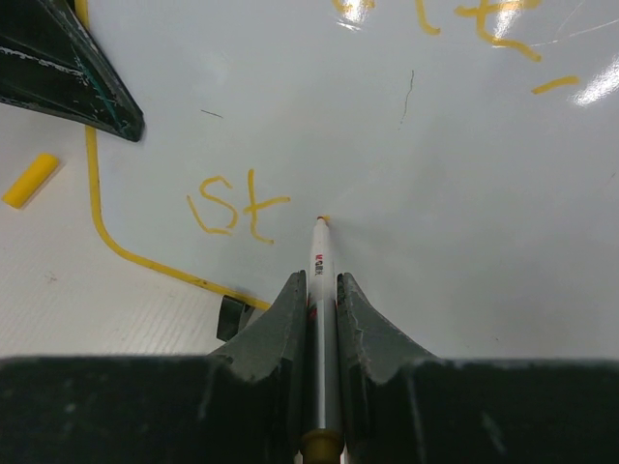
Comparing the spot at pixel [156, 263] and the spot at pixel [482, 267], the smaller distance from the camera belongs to the spot at pixel [482, 267].
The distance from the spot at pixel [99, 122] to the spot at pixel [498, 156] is 19.4 cm.
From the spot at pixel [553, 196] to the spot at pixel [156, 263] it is 22.4 cm.
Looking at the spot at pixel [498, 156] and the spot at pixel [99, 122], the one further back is the spot at pixel [99, 122].
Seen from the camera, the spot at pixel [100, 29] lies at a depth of 20.7 cm.
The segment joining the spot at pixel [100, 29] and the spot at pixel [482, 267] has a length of 22.0 cm.
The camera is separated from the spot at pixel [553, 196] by 17.7 cm.
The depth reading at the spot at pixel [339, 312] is 11.4 cm.
